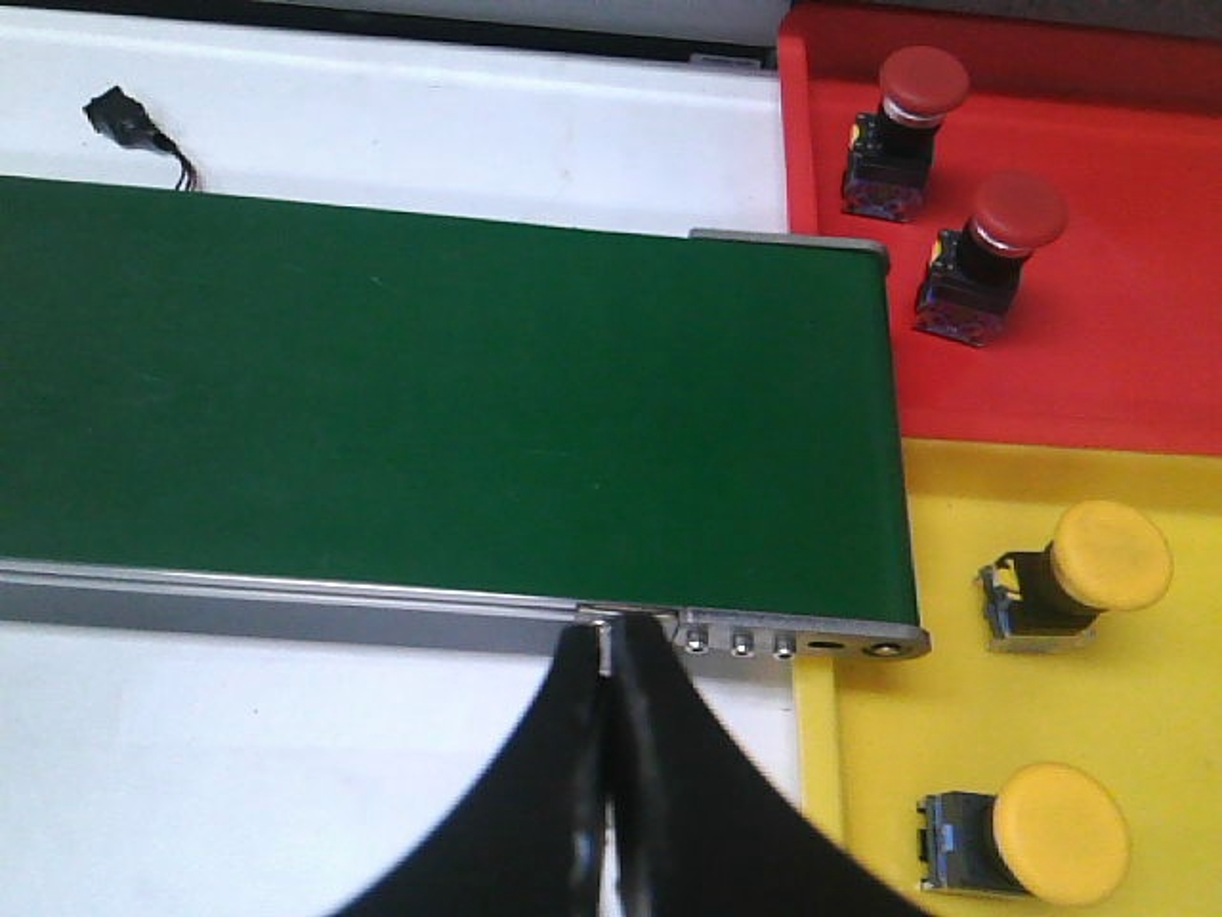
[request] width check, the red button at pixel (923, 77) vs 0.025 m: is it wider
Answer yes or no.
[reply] Yes
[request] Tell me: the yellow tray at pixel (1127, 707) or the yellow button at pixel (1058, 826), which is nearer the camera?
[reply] yellow button
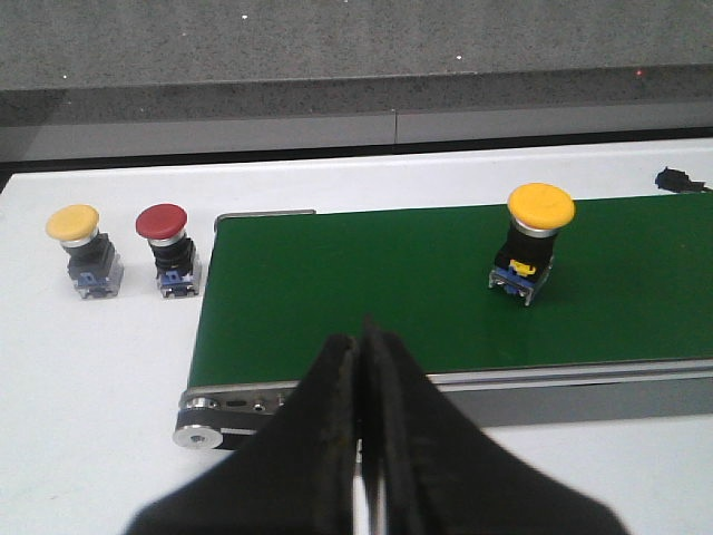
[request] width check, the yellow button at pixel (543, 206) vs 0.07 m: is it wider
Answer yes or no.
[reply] No
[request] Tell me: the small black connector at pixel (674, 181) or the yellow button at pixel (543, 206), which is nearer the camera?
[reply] yellow button
